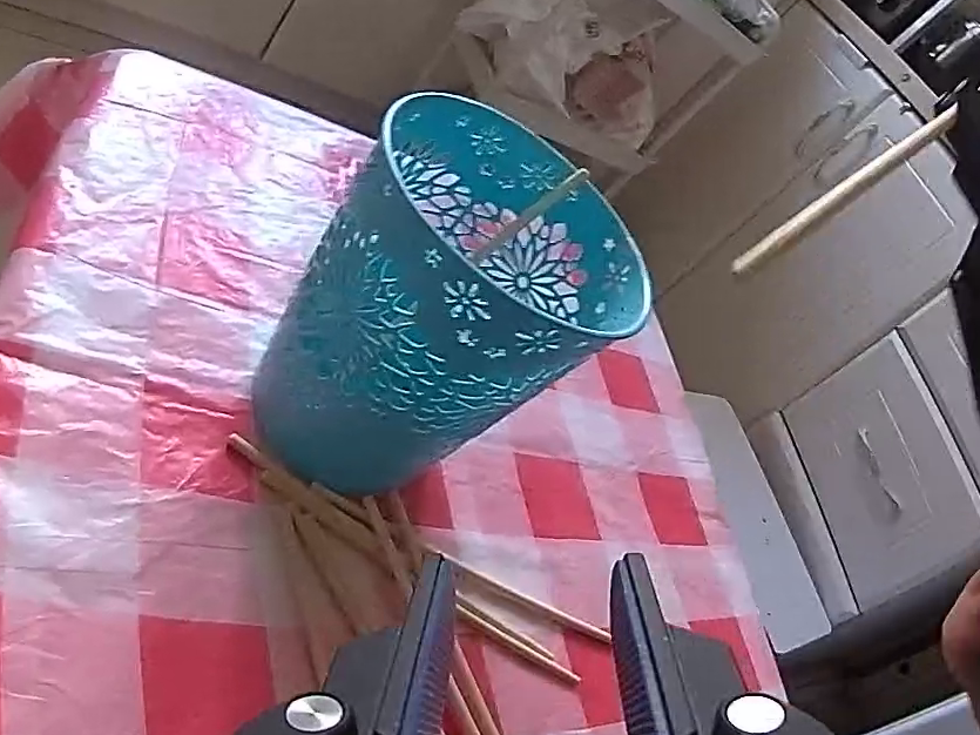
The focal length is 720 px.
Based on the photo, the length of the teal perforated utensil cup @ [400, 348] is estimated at 7.4 in.
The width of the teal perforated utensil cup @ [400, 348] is 4.2 in.
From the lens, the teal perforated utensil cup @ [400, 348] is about 10.4 in away.
